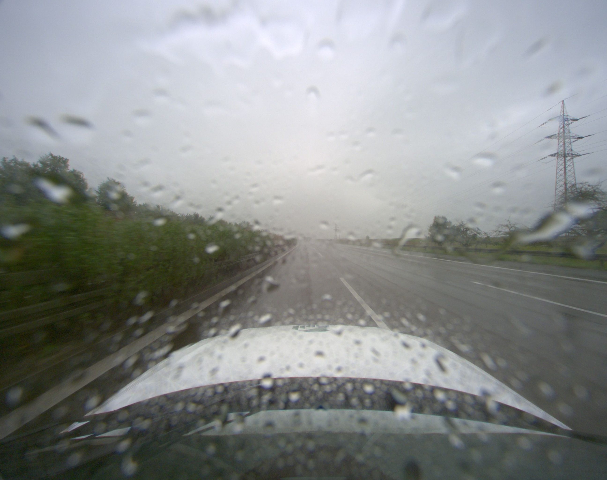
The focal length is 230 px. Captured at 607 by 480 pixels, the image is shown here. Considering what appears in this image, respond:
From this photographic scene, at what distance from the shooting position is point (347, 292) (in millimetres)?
6485

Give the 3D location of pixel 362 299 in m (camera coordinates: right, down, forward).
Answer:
(1.39, 1.52, 5.78)

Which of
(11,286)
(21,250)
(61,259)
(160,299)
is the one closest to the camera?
(11,286)

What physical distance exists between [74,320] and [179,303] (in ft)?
6.17

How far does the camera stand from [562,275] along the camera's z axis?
8.78 m

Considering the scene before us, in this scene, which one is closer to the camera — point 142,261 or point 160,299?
point 142,261

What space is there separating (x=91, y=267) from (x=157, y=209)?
50.6 metres

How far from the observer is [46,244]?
10.8 ft

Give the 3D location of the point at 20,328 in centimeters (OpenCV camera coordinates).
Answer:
(-357, 111, 282)

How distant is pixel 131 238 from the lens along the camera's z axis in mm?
4719

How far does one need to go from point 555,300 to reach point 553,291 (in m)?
1.37

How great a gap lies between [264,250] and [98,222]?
13410 mm

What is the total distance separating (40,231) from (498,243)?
5472cm

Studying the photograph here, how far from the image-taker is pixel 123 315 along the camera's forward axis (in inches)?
166

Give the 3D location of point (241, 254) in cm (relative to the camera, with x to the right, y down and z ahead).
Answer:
(-332, 77, 1142)

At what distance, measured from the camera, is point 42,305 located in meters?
3.04

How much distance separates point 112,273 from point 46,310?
0.98 metres

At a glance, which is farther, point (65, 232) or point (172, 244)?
point (172, 244)

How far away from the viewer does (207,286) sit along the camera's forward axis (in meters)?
7.18

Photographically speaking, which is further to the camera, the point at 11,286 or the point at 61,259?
the point at 61,259

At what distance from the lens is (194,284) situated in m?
6.48

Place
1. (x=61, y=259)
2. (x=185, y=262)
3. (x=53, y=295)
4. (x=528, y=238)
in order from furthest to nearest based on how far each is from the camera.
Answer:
(x=528, y=238) > (x=185, y=262) > (x=53, y=295) > (x=61, y=259)

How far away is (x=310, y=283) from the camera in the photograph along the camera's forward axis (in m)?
7.82
